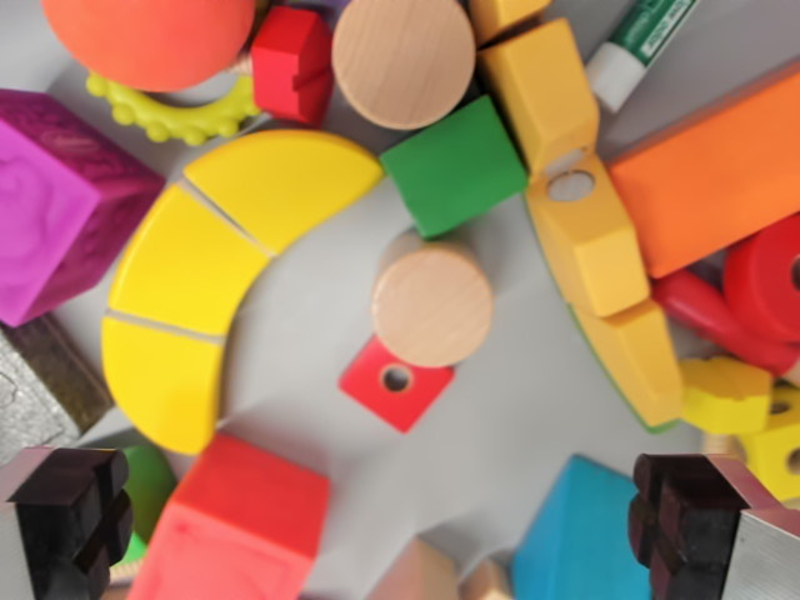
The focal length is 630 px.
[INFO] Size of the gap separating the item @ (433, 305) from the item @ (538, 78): 3cm
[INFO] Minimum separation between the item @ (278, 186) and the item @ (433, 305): 2cm
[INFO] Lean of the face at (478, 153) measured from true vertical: 88 degrees
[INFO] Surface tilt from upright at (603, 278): 82 degrees
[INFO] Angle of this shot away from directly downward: 16 degrees
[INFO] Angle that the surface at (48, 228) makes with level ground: 4 degrees
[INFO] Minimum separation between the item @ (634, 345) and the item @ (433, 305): 4cm
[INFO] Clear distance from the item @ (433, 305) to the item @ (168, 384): 6cm
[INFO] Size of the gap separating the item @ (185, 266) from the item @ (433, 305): 4cm
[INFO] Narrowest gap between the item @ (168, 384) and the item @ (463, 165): 9cm
